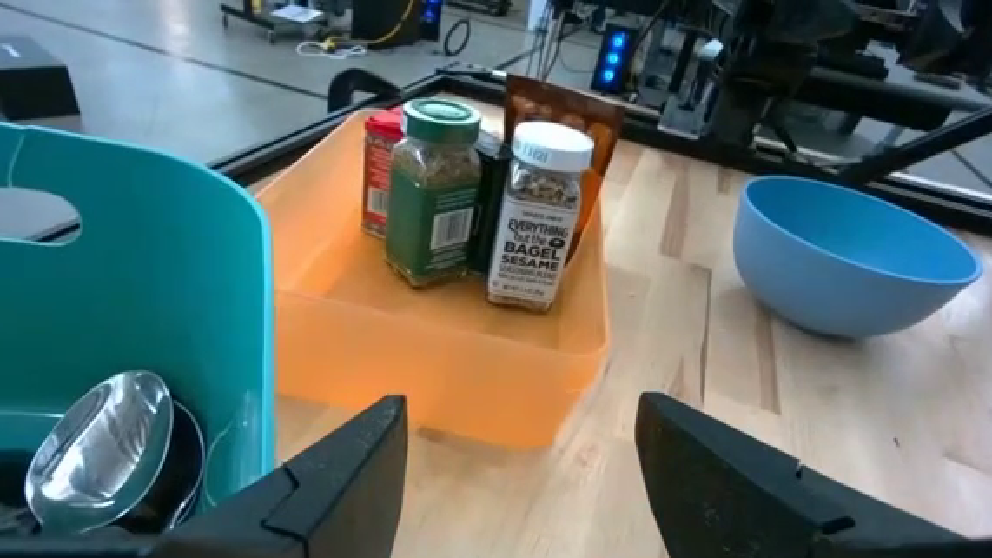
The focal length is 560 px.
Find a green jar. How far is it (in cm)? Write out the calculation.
Location: (436, 162)
Edges: (427, 283), (440, 99)
Size in pixels = sqrt((440 - 427)^2 + (283 - 99)^2) = 184 px
Real size ≈ 11.0 cm
Depth = focal length * real size / size in pixels = 560 * 11.0 / 184 = 33.5 cm
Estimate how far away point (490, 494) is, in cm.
24.3
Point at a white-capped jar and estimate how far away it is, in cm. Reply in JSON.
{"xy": [551, 148], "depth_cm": 29.3}
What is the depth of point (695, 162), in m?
0.655
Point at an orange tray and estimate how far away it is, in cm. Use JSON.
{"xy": [490, 365], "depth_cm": 23.5}
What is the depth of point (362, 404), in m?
0.267
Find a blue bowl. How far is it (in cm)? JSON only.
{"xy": [848, 263], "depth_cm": 32.5}
